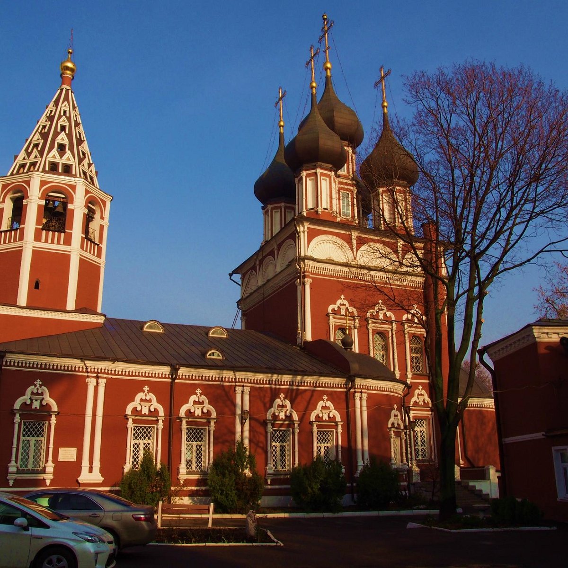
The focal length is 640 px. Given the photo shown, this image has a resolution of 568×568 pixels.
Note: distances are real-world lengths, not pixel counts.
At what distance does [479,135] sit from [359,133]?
661 inches

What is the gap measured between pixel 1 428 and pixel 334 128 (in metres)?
20.5

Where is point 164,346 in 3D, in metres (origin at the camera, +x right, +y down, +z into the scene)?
(-4.21, 2.20, 22.62)

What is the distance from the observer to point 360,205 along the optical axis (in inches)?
784

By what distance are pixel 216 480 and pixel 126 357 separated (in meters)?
4.80

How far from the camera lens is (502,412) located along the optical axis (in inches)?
757

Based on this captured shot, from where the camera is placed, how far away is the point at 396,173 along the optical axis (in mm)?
17141

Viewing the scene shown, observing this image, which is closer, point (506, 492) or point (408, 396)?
point (506, 492)

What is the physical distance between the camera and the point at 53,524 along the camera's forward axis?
27.8 ft

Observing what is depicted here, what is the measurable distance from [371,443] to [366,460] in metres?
0.67

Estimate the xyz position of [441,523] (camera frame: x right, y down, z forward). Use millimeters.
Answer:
(3666, 5585, 14891)

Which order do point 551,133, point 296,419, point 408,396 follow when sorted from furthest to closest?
point 408,396 > point 296,419 > point 551,133

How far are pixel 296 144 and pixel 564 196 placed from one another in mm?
15286

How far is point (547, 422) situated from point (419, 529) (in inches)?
193

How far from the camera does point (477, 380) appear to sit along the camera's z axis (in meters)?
31.7

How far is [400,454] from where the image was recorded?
2352 cm

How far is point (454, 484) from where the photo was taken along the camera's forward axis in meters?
15.3

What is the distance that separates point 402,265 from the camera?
55.6 ft

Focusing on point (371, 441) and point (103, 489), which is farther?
point (371, 441)

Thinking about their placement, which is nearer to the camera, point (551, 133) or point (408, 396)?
point (551, 133)

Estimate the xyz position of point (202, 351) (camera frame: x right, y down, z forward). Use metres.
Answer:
(-2.86, 2.38, 22.53)

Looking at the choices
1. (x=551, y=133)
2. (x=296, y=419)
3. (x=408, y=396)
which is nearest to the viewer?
(x=551, y=133)

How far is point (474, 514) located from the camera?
59.1 feet
